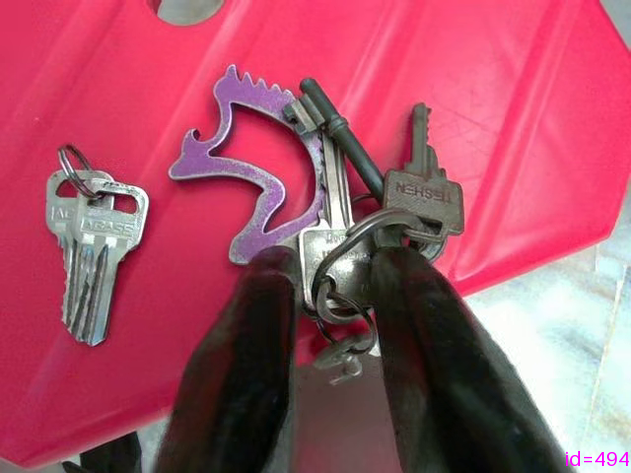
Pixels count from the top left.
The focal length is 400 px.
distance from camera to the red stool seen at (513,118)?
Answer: 13.7 centimeters.
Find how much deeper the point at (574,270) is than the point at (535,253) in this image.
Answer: 41.9 centimeters.
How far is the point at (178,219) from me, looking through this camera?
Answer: 11.2 centimeters.
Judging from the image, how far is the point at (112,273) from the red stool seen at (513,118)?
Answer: 13.5 centimeters.
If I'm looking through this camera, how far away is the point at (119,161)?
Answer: 11.6 centimeters.
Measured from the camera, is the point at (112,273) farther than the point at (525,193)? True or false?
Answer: False.
